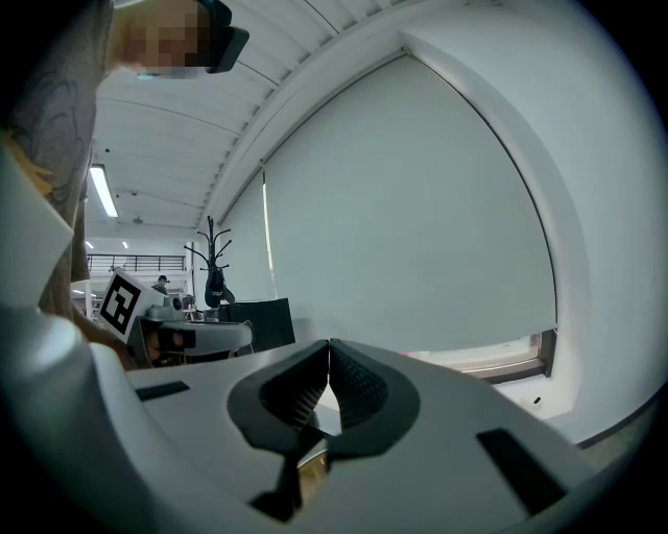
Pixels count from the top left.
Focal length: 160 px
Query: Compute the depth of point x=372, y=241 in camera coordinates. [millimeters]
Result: It's roughly 786 mm from the lens.
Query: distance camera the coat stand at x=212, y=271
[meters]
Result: I'd say 0.933 m.
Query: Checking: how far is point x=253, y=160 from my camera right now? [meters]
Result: Looks like 1.483 m.
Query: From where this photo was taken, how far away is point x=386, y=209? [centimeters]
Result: Maybe 73.4 cm.
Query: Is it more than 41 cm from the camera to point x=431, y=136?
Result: yep
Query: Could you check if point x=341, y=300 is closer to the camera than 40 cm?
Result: nope
